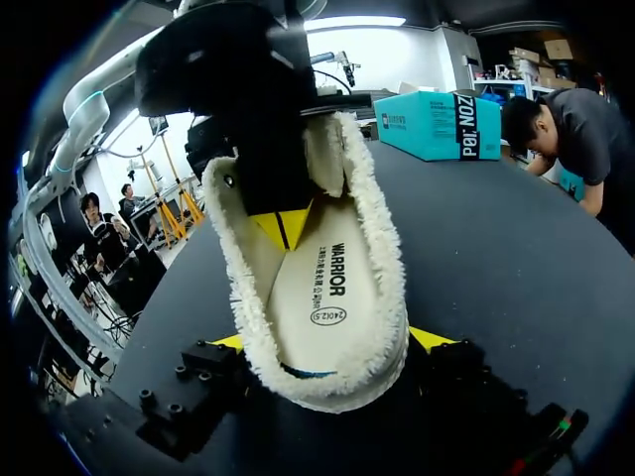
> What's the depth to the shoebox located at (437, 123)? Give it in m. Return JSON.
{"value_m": 0.313}
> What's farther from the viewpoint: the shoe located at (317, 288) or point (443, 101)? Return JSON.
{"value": "point (443, 101)"}
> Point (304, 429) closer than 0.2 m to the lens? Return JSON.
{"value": true}
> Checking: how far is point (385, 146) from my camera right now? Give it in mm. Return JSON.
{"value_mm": 539}
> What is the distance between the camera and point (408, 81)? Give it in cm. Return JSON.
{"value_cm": 224.5}
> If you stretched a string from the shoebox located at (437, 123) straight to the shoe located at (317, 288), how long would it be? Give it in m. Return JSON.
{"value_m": 0.404}
